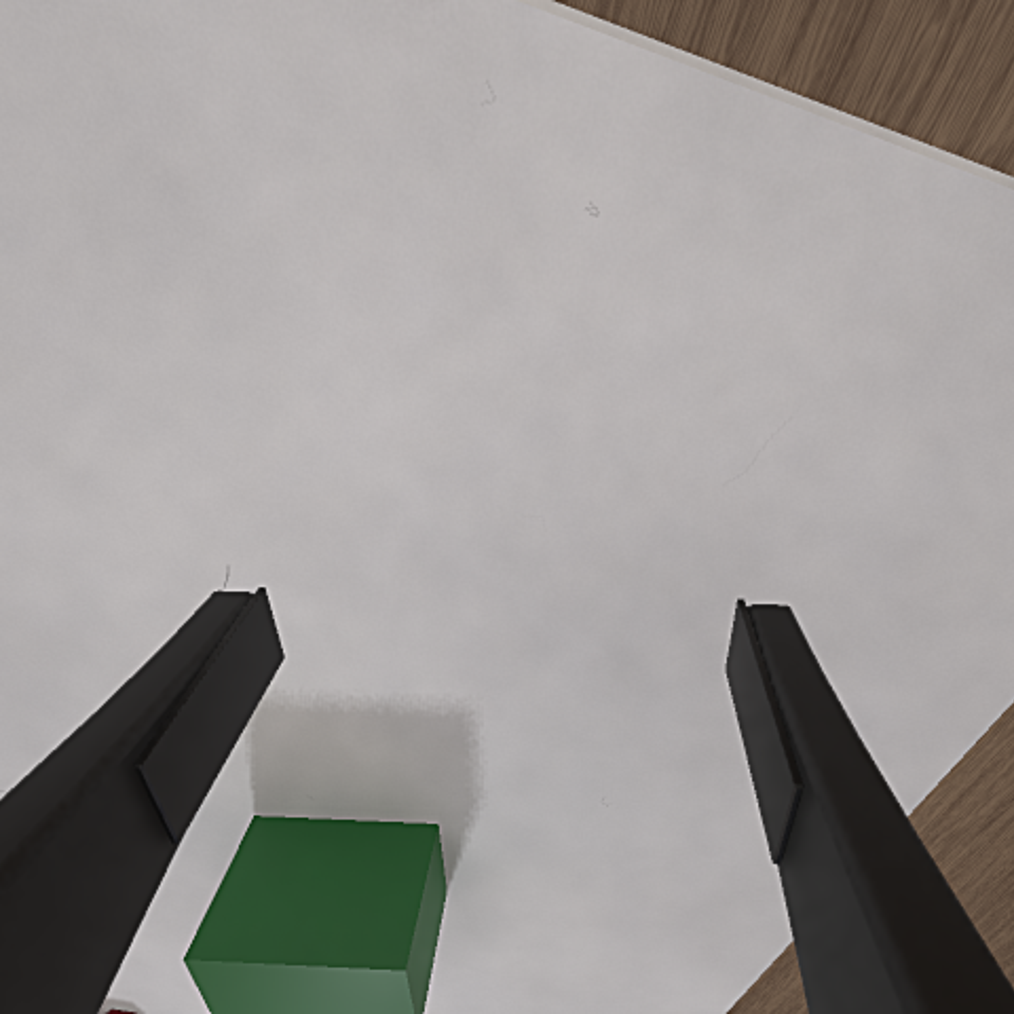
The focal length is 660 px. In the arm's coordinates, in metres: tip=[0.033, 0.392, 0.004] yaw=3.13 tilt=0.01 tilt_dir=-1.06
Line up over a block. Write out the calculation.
Block: at (324, 919)
Spot straight below the gripper: (534, 451)
Error right in the image: about -0.061 m
Error up in the image: about -0.138 m
Image right, in the arm's axes = (cos(yaw), sin(yaw)) = (cos(3.13), sin(3.13)) = (-1.000, 0.012)
Image up, in the arm's axes = (-sin(yaw), cos(yaw)) = (-0.012, -1.000)
Move = error right * image right + error up * image up = -0.061 * (-1.000, 0.012) + (-0.138) * (-0.012, -1.000) = (0.063, 0.137) m
Target = tip + move = (0.033, 0.392) + (0.063, 0.137) = (0.096, 0.529) m
Length of the move = sqrt(0.063^2 + 0.137^2) = 0.151 m
Lined up to begin with (within 0.02 m)? 0.151 >= 0.02, so no
